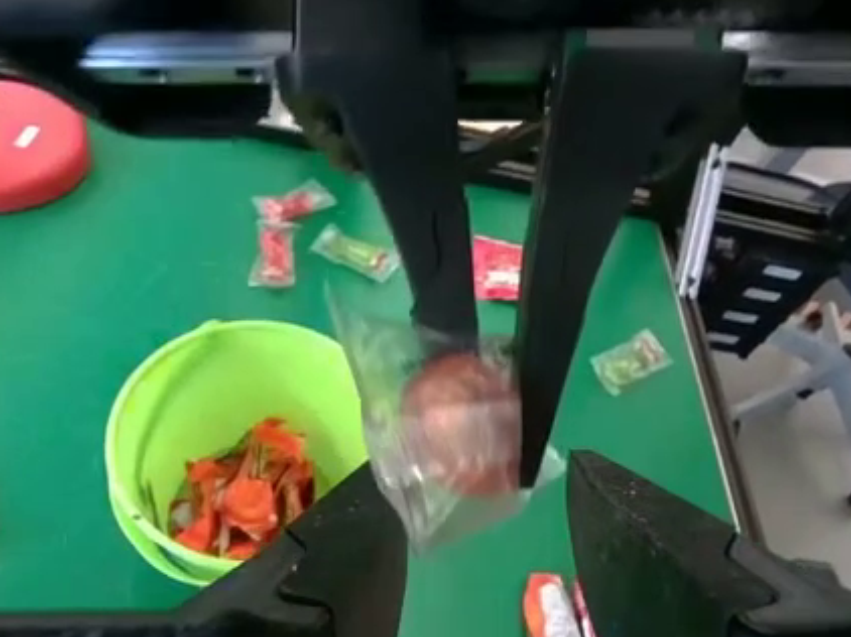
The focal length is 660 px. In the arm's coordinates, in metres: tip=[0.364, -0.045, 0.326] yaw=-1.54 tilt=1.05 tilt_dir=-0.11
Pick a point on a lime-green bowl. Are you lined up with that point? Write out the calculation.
Lime-green bowl: at (245, 373)
Where the gripper would land if lowered vertically: (491, 476)
Error right in the picture: about -0.071 m
Error up in the picture: about 0.193 m
Picture right, in the arm's axes = (cos(yaw), sin(yaw)) = (cos(-1.54), sin(-1.54)) = (0.031, -1.000)
Picture up, in the arm's axes = (-sin(yaw), cos(yaw)) = (1.000, 0.031)
Move = error right * picture right + error up * picture up = -0.071 * (0.031, -1.000) + 0.193 * (1.000, 0.031) = (0.191, 0.077) m
Goal = tip + move = (0.364, -0.045) + (0.191, 0.077) = (0.555, 0.032) m
Distance to move = sqrt(0.191^2 + 0.077^2) = 0.206 m
Lined up (within 0.02 m)? 0.206 >= 0.02, so no
